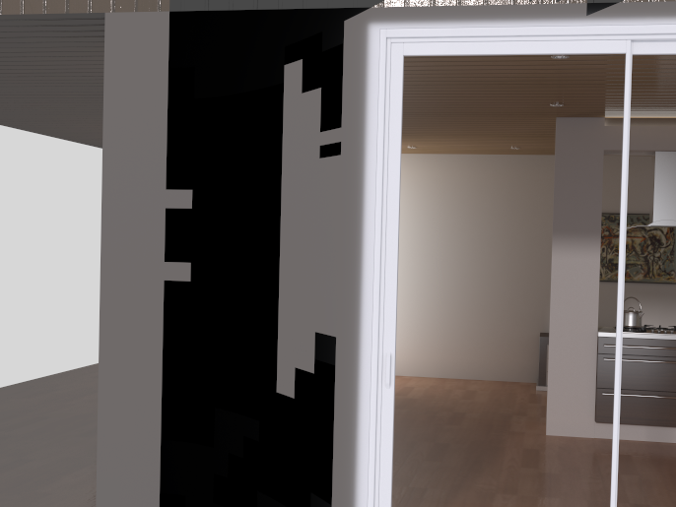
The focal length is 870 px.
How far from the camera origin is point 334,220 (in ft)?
13.8

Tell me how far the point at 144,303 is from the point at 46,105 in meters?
3.94

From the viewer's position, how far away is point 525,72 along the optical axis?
5.50m

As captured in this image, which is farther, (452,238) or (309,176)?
(452,238)

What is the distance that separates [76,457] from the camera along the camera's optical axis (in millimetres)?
6373

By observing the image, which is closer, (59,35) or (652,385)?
(59,35)

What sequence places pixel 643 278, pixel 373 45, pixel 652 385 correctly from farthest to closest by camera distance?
1. pixel 643 278
2. pixel 652 385
3. pixel 373 45

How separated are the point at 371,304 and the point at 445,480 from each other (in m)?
2.19

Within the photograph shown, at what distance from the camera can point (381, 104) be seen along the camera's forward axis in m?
4.15

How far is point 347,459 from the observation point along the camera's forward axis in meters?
4.19

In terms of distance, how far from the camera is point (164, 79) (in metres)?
4.40

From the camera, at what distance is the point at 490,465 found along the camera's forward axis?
6274mm

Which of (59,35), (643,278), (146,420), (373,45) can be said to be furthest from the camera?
(643,278)

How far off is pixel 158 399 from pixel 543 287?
666 centimetres

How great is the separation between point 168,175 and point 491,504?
9.11ft

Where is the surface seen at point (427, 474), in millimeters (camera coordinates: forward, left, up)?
(6007, -618, -1531)

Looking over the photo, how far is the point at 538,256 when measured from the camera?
10197mm

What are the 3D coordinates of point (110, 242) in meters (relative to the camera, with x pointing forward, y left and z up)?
(4.47, 1.14, 0.05)

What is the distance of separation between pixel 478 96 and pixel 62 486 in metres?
3.92

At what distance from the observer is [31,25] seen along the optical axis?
480 centimetres

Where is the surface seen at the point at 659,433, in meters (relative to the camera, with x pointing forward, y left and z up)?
(7.10, -2.68, -1.50)

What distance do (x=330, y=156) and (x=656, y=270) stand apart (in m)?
6.80

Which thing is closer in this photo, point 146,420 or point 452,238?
point 146,420
